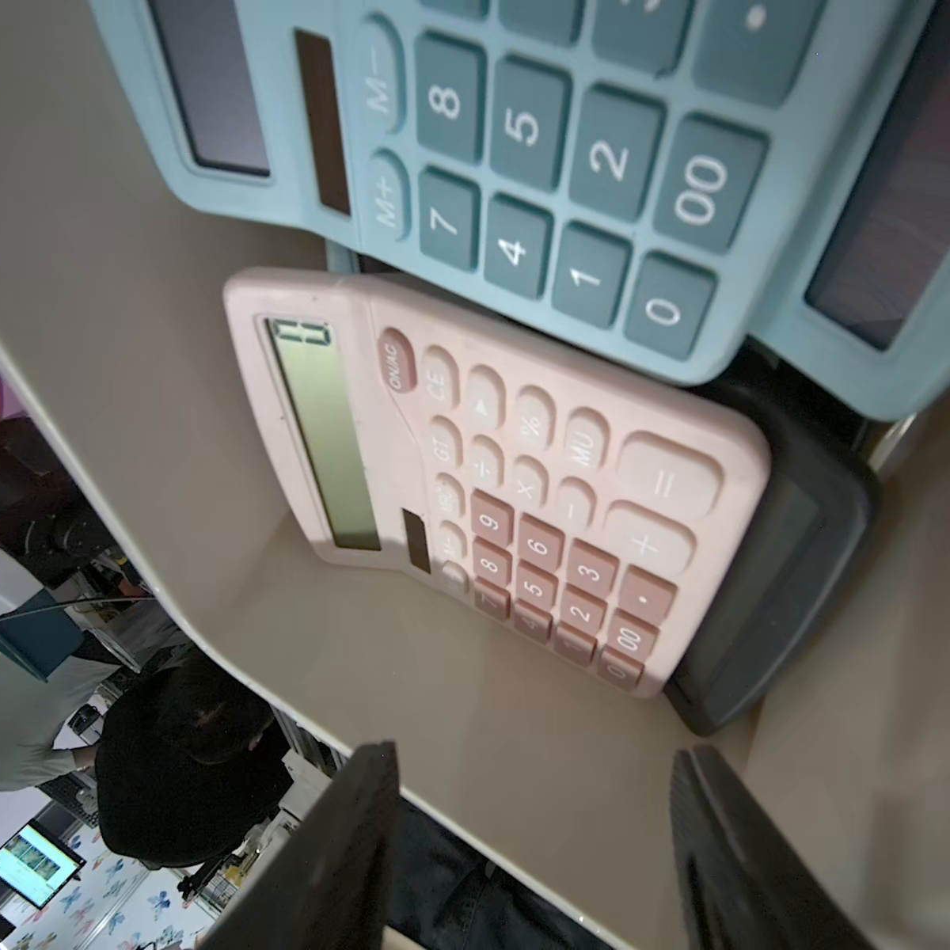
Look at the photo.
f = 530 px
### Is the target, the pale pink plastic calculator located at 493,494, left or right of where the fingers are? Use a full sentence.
To grasp the pale pink plastic calculator located at 493,494, the jaws have to slide left.

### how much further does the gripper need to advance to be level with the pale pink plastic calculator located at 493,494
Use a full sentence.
Along the gripper's pointing direction, the pale pink plastic calculator located at 493,494 lies ahead of the fingertips by 79mm.

